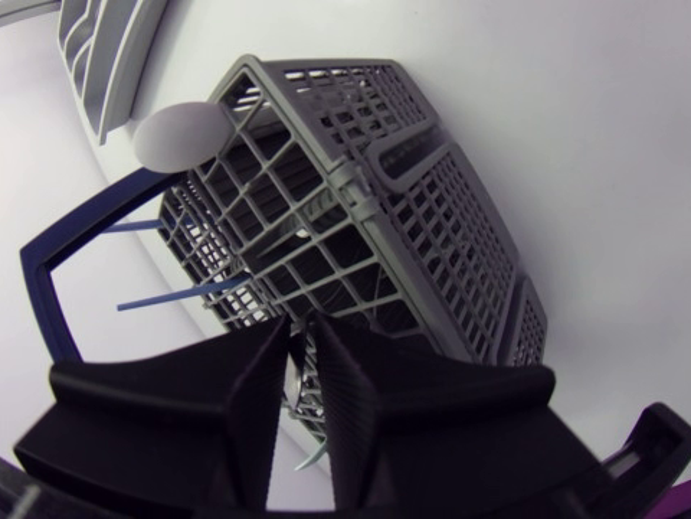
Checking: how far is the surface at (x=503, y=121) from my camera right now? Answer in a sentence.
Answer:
The surface at (x=503, y=121) sits about 159 mm away.
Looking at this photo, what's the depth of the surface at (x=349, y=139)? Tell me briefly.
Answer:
Close to 108 mm.
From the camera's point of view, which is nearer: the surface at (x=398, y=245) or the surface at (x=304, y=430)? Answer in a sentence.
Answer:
That would be the surface at (x=398, y=245).
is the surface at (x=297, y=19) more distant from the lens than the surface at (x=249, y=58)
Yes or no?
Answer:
yes
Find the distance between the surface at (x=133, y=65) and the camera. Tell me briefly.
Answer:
Roughly 276 mm from the viewpoint.
